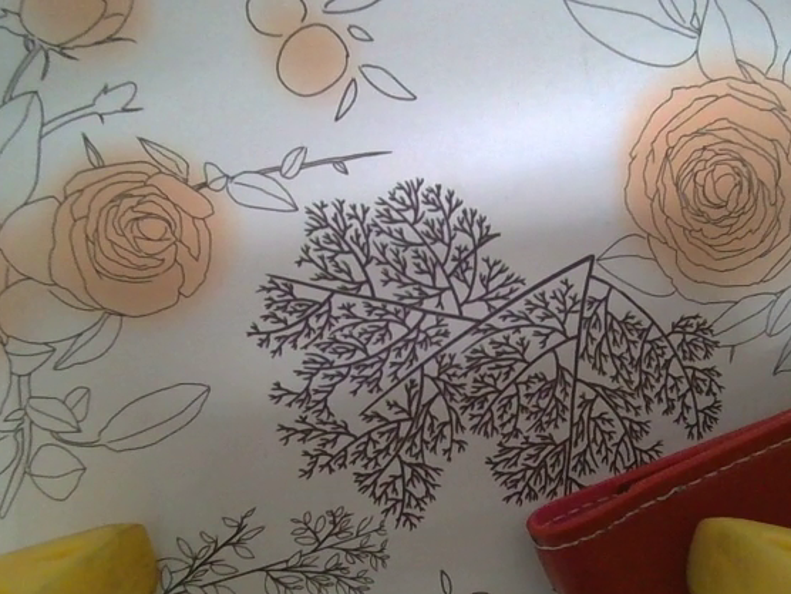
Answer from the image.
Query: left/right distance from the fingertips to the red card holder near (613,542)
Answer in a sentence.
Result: The sideways correction needed to align the end effector with the red card holder near (613,542) is 0.031 meters right.
